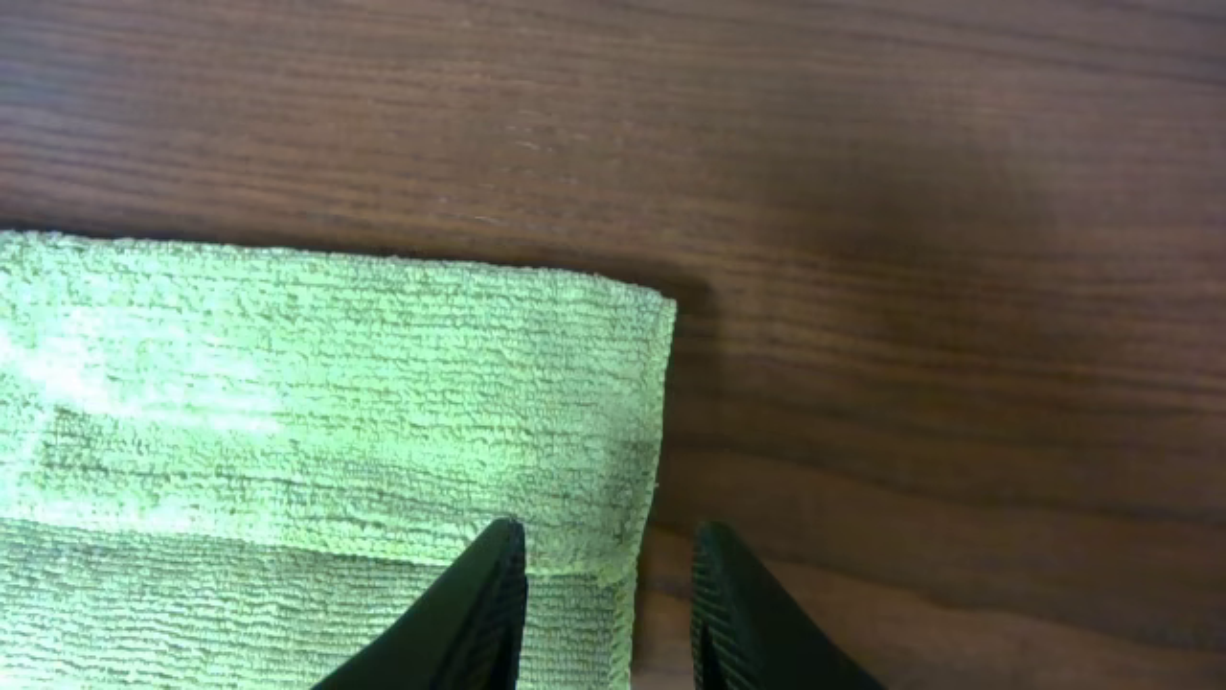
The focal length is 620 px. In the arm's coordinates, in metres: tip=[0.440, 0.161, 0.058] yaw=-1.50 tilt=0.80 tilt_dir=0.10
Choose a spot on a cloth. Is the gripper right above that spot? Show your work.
Cloth: at (288, 411)
Where the gripper would land: (612, 573)
Error right in the picture ≈ -0.074 m
Error up in the picture ≈ 0.033 m
Picture right, in the arm's axes = (cos(yaw), sin(yaw)) = (cos(-1.50), sin(-1.50)) = (0.071, -0.997)
Picture up, in the arm's axes = (-sin(yaw), cos(yaw)) = (0.997, 0.071)
Move = error right × picture right + error up × picture up = -0.074 × (0.071, -0.997) + 0.033 × (0.997, 0.071) = (0.028, 0.076) m
Goal = tip + move = (0.440, 0.161) + (0.028, 0.076) = (0.468, 0.237) m
Distance to move = √(0.028² + 0.076²) = 0.081 m
Lined up (within 0.02 m)? 0.081 ≥ 0.02, so no
